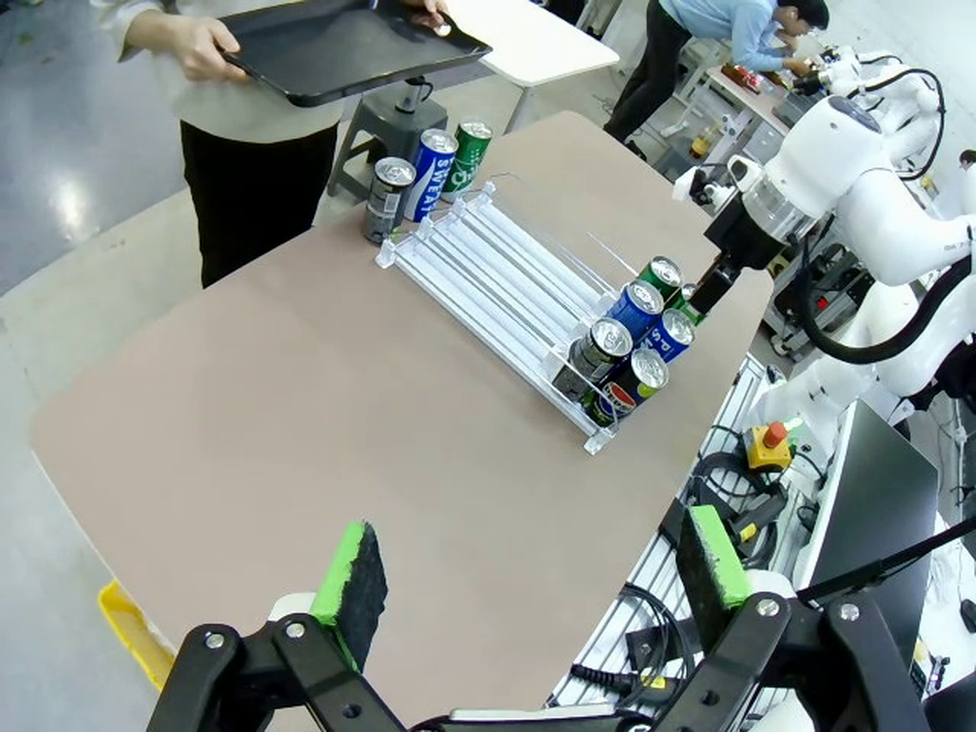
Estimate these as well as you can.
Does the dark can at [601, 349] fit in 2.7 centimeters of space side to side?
No

